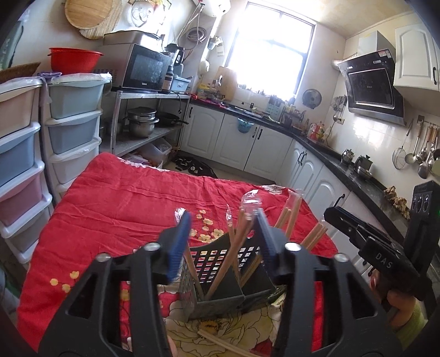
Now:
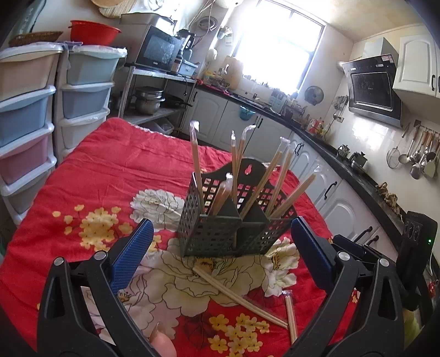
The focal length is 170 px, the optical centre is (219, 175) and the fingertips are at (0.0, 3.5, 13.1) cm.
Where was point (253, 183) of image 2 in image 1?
[256, 245]
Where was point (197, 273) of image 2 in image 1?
[202, 336]
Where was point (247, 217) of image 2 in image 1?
[252, 279]
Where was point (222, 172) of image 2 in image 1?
[219, 243]
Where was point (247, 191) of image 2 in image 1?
[251, 252]
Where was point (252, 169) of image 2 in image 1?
[255, 233]
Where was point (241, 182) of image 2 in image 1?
[243, 245]
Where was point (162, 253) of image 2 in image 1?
[165, 322]
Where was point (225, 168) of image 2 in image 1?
[222, 239]
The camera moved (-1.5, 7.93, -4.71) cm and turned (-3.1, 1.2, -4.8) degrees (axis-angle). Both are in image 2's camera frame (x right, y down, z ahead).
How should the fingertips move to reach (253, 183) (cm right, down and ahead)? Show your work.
In image 1: (256, 245)
Lens distortion: too large to triangulate
Depth ≈ 28.5 cm
Right of the camera = (x - centre x) × depth / focal length = (253 - 219) × 28.5 / 170 = 5.7 cm
Down from the camera = (y - centre y) × depth / focal length = (183 - 175) × 28.5 / 170 = 1.3 cm
Offset = (right, down, depth) - fingertips = (5.7, 1.3, 28.5) - (0.0, 3.5, 13.1) = (5.7, -2.2, 15.4) cm
Would the fingertips close on that exact spot? no
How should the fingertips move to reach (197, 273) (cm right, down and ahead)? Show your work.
In image 1: (202, 336)
Lens distortion: too large to triangulate
Depth ≈ 22.6 cm
Right of the camera ≈ -3.4 cm
Down from the camera ≈ 15.0 cm
Offset = (right, down, depth) - fingertips = (-3.4, 15.0, 22.6) - (0.0, 3.5, 13.1) = (-3.4, 11.5, 9.5) cm
Would the fingertips close on that exact spot? no
